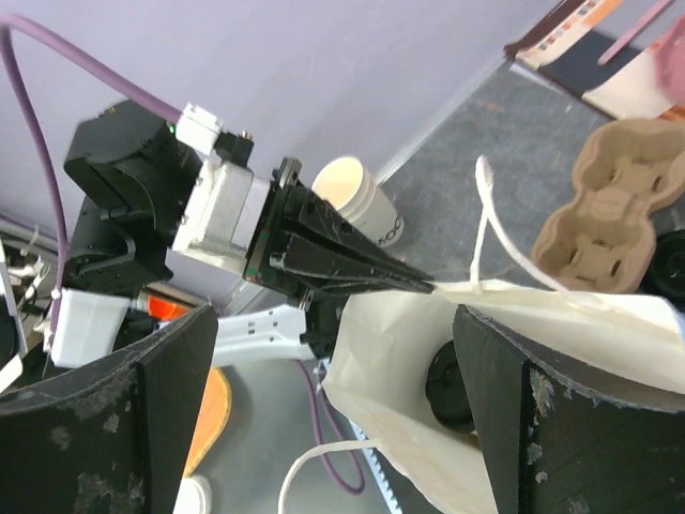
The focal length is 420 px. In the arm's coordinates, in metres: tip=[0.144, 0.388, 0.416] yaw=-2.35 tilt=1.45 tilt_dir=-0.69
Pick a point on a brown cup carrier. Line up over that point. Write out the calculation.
Brown cup carrier: pixel (595, 245)
Where the gripper would land: (561, 444)
Offset right in the image ~ 0.092 m
Offset up in the image ~ 0.196 m
Image right, in the arm's axes = (cos(yaw), sin(yaw)) = (cos(-2.35), sin(-2.35)) = (-0.703, -0.711)
Image up, in the arm's axes = (-sin(yaw), cos(yaw)) = (0.711, -0.703)
Move = offset right * image right + offset up * image up = 0.092 * (-0.703, -0.711) + 0.196 * (0.711, -0.703) = (0.075, -0.203) m
Goal = tip + move = (0.144, 0.388) + (0.075, -0.203) = (0.219, 0.185) m
Length of the move = sqrt(0.075**2 + (-0.203)**2) = 0.216 m
Lined up before moving (within 0.02 m)? 0.216 >= 0.02, so no
